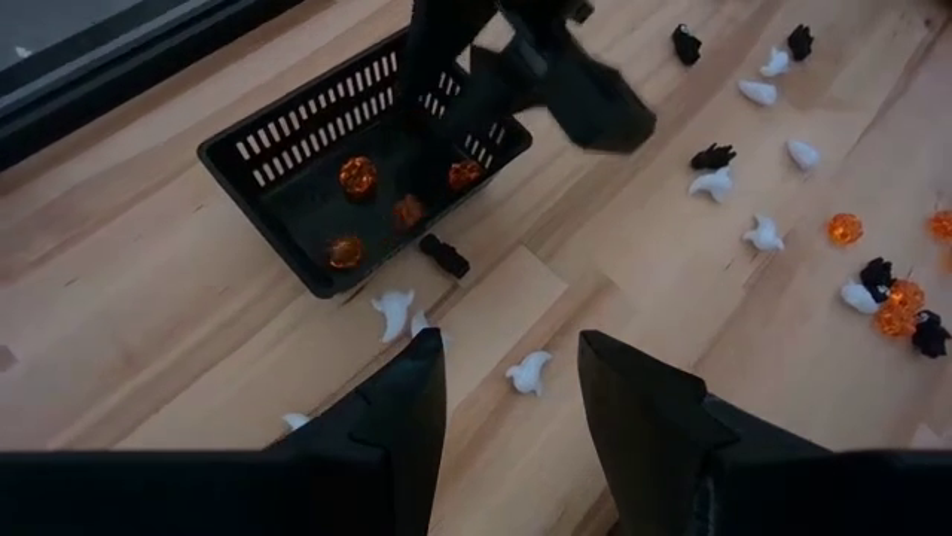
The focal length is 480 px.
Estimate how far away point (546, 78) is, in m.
0.187
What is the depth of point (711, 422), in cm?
6.5
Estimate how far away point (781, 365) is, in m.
0.321
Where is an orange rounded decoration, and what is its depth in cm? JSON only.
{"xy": [844, 225], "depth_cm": 36.4}
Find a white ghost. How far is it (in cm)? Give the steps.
Pixel: (524, 372)
Opposite edges: (521, 392), (531, 354)
Size in the image = √((531 - 521)² + (392 - 354)²) = 39 px
Actual size ≈ 2.4 cm
Depth = focal length × actual size / size in the image = 480 × 2.4 / 39 = 29.5 cm
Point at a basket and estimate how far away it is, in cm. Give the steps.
Pixel: (342, 119)
Opposite edges: (313, 81), (428, 227)
Size in the image = √((428 - 313)² + (227 - 81)²) = 186 px
Actual size ≈ 11.2 cm
Depth = focal length × actual size / size in the image = 480 × 11.2 / 186 = 28.9 cm
